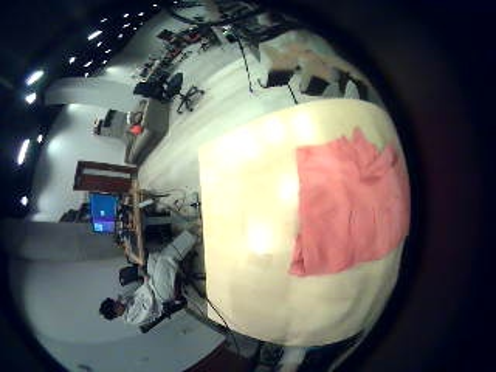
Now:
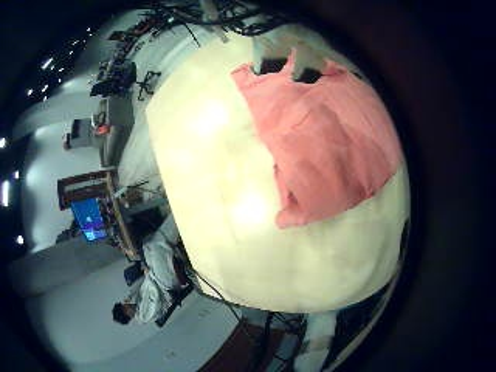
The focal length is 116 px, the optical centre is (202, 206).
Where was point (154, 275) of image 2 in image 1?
[153, 284]
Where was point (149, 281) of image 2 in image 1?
[147, 288]
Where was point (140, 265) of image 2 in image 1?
[137, 270]
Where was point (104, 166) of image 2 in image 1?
[127, 162]
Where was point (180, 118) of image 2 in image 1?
[235, 183]
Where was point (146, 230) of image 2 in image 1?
[153, 237]
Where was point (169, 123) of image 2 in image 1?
[223, 181]
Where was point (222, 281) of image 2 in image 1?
[229, 312]
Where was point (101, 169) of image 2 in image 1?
[123, 164]
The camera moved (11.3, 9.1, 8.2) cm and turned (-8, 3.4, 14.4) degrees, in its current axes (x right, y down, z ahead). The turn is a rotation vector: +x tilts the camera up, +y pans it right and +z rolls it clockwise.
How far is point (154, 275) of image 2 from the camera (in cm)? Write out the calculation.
Match in image 1: (153, 284)
Lens distortion: too large to triangulate
Depth ~ 97.9 cm
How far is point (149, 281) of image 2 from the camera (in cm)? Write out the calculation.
Match in image 1: (147, 288)
Lens distortion: too large to triangulate
Depth ~ 95.7 cm
